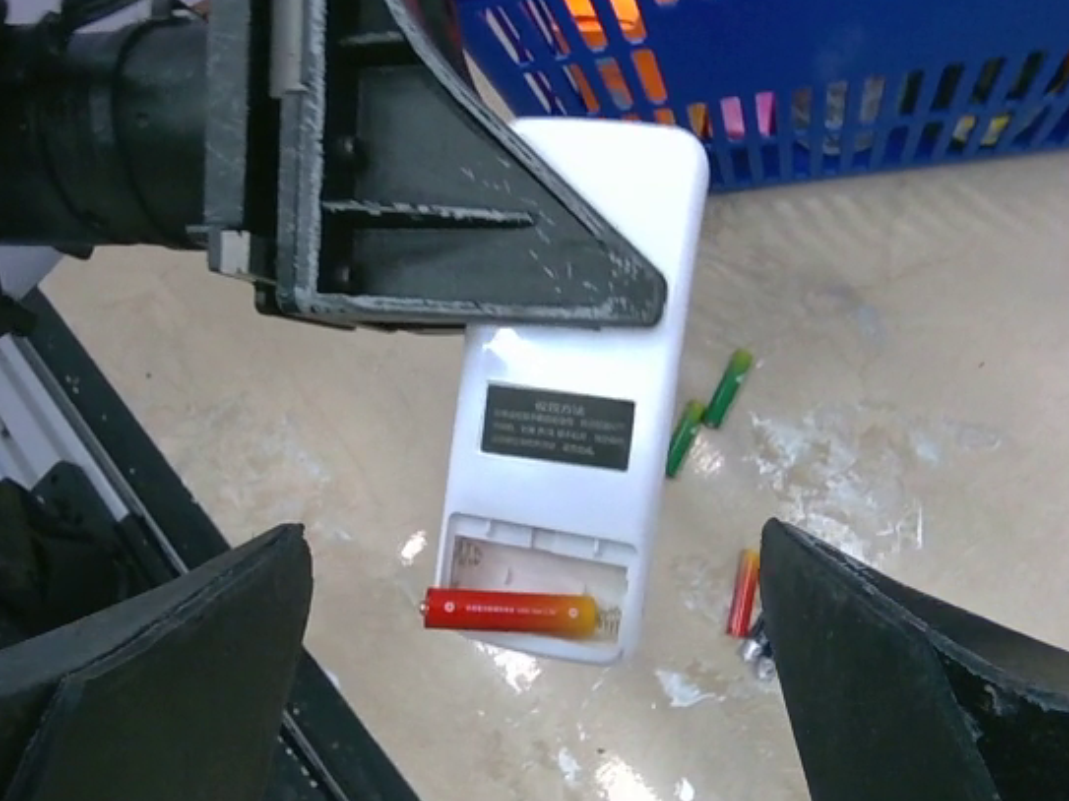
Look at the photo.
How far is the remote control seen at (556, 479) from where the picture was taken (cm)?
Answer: Its depth is about 19.0 centimetres.
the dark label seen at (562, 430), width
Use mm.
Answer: Just about 17 millimetres.
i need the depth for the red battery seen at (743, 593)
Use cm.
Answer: About 38.0 centimetres.
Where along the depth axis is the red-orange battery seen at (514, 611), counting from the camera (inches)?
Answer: Its depth is about 7.6 inches.
